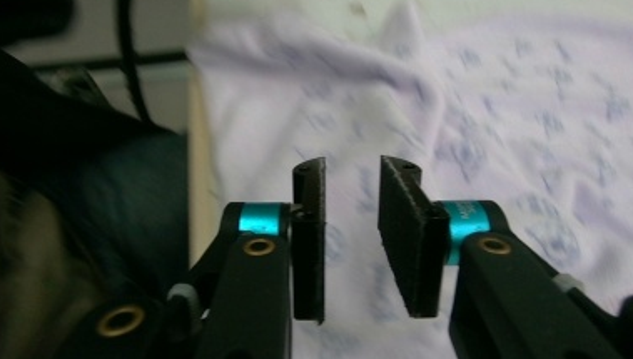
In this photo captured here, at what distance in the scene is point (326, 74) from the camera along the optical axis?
32.7 centimetres

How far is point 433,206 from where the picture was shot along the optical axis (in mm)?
83

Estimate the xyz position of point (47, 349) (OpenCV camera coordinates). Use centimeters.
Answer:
(-18.4, 11.7, 24.8)

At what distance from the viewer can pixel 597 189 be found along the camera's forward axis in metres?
0.246

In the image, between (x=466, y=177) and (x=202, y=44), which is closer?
(x=466, y=177)

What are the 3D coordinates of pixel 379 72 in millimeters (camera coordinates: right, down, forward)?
(57, -96, 325)

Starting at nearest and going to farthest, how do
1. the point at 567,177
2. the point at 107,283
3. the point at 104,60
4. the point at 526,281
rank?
the point at 526,281 < the point at 567,177 < the point at 107,283 < the point at 104,60

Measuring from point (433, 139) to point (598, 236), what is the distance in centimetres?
12.0

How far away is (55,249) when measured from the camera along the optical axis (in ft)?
0.874

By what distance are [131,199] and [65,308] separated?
0.117 meters

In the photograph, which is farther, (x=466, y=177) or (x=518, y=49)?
(x=518, y=49)

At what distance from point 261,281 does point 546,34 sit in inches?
16.81

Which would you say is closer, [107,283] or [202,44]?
[107,283]

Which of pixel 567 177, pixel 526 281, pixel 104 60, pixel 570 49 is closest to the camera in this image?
pixel 526 281

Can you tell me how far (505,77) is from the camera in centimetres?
32.3

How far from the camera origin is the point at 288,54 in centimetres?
34.5

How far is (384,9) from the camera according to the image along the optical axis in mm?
400

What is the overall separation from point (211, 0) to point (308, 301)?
417 mm

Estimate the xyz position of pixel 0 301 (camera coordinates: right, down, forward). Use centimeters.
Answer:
(-20.7, 8.0, 23.7)

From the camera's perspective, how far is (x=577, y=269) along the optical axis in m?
0.211

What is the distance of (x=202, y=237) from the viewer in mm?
224

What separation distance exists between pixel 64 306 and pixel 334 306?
0.204 metres
